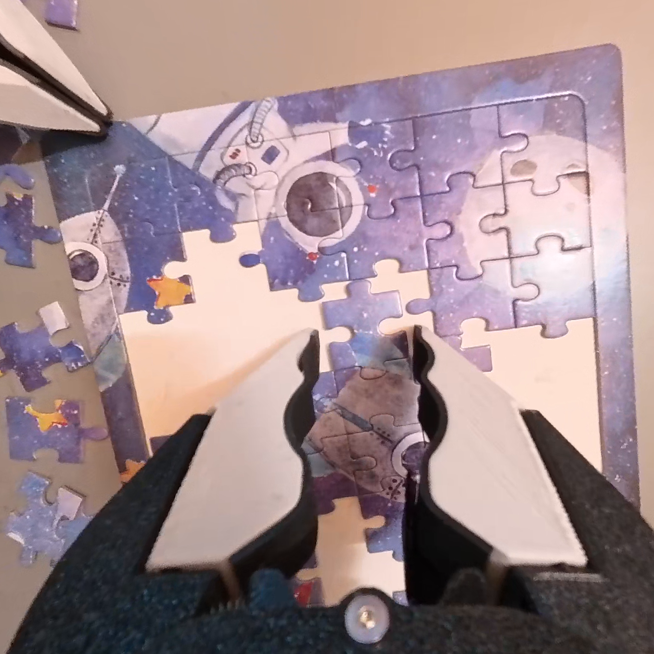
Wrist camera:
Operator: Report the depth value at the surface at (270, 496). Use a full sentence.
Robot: In this image, the depth of the surface at (270, 496) is roughly 7.1 cm.
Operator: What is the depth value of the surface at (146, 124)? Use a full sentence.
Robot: Seen from the camera, the surface at (146, 124) lies at a depth of 16.5 cm.
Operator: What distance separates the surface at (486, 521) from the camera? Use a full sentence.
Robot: From where the picture was taken, the surface at (486, 521) is about 6.2 cm away.
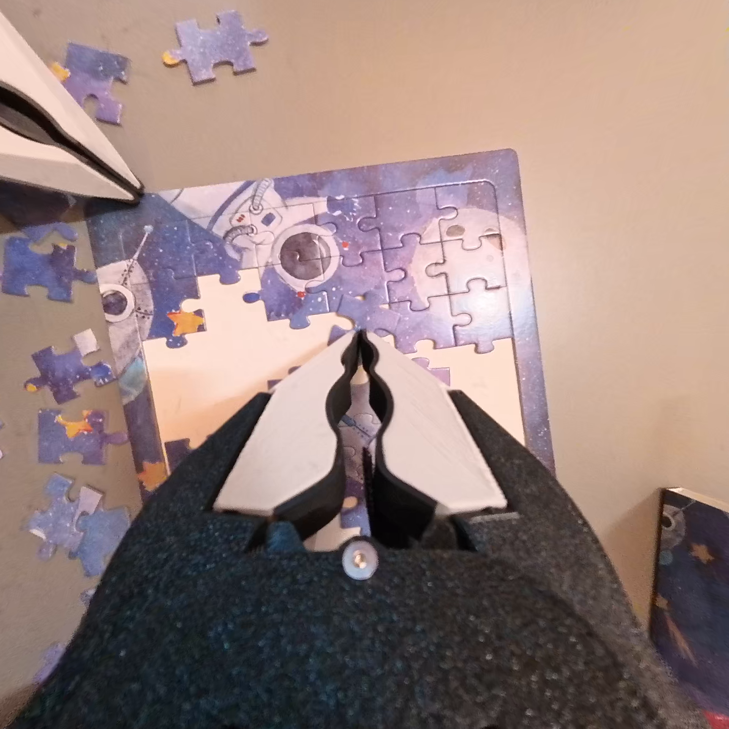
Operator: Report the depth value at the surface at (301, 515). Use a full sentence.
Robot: In this image, the depth of the surface at (301, 515) is roughly 6.8 cm.
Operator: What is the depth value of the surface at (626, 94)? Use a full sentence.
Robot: Seen from the camera, the surface at (626, 94) lies at a depth of 16.0 cm.
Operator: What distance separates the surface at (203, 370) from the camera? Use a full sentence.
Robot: From where the picture was taken, the surface at (203, 370) is about 15.4 cm away.
